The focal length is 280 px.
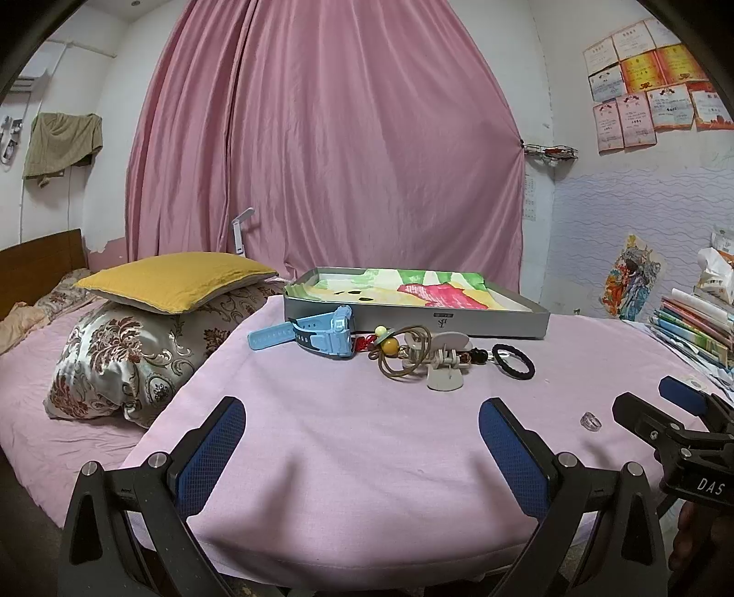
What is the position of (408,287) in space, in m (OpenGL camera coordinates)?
(0.086, 0.062, -0.525)

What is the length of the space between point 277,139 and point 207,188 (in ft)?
1.584

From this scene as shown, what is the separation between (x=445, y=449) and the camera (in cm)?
15.8

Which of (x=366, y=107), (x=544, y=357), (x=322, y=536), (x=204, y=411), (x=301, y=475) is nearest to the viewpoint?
(x=322, y=536)

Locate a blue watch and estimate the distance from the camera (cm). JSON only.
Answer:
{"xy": [312, 334], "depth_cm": 25.9}

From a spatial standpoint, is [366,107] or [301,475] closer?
[301,475]

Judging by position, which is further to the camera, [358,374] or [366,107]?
[366,107]

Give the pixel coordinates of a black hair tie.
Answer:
(514, 362)

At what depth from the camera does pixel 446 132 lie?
1.155m

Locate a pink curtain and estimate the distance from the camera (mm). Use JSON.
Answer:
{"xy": [330, 152], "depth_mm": 1232}

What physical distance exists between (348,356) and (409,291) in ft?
0.929

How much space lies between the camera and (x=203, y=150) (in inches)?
46.11

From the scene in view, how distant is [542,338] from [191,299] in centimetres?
59.5

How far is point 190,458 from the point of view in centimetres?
6.5

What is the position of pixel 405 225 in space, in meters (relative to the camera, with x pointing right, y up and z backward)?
(0.213, 0.472, -1.342)

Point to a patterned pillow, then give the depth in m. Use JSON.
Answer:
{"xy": [124, 363], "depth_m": 0.367}

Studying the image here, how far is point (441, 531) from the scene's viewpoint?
0.103 meters

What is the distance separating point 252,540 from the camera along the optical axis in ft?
0.298

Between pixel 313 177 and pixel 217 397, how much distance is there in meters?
1.363

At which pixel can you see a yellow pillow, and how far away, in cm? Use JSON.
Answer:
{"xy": [177, 280], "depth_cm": 50.1}

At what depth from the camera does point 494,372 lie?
0.826ft

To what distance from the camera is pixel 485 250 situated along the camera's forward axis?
137.5cm

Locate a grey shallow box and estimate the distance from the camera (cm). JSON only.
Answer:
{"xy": [486, 322], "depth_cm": 31.4}
